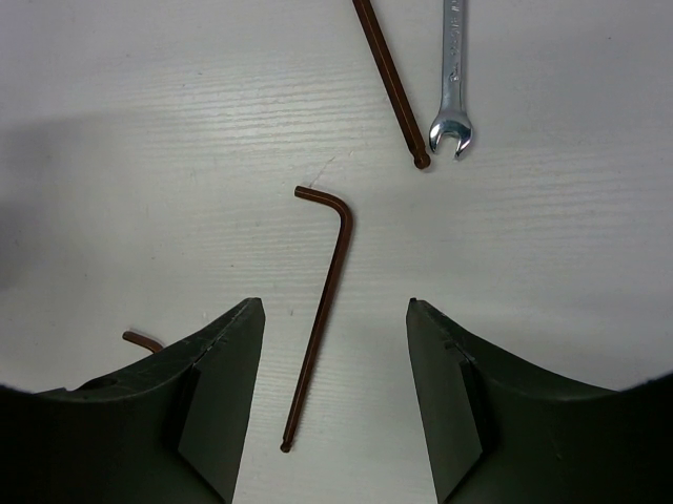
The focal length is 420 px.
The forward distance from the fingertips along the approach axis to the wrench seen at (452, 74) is 0.11 m.
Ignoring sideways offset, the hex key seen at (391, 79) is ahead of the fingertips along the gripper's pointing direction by 0.11 m.
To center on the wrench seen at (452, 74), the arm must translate right.
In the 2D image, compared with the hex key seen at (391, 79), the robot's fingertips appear lower.
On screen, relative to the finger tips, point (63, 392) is lower.
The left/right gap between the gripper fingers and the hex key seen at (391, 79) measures 0.03 m to the right.
